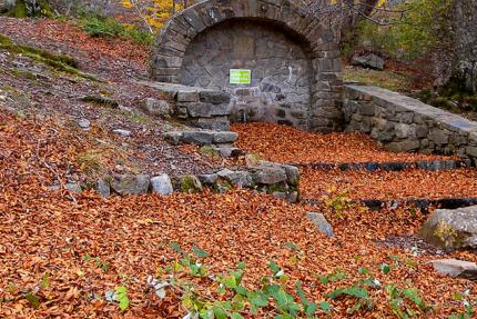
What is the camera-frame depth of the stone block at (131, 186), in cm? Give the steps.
Opposite edges: (109, 185), (150, 183)
Actual span parallel to the image plane ~ 34.4 cm
Span in pixels = sqrt((150 - 109)**2 + (185 - 183)**2) = 41 px
Focal length ~ 670 px
Depth = focal length * actual span / span in pixels = 670 * 34.4 / 41 = 562.1 cm
